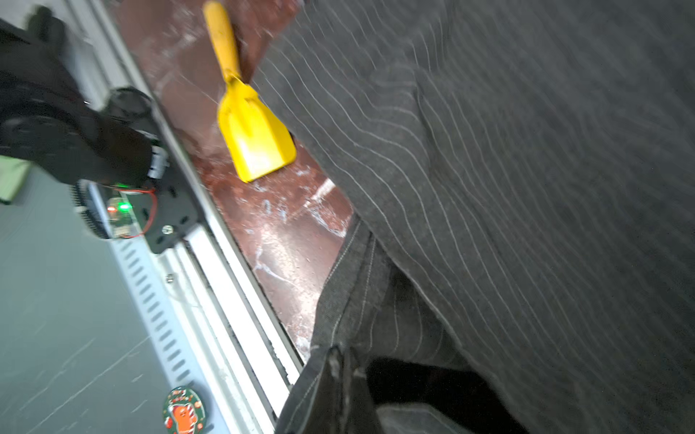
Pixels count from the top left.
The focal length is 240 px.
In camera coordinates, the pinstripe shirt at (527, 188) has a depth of 7.8 in.
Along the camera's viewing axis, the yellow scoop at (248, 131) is 9.9 in out.
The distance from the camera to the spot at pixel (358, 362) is 3.2 in.
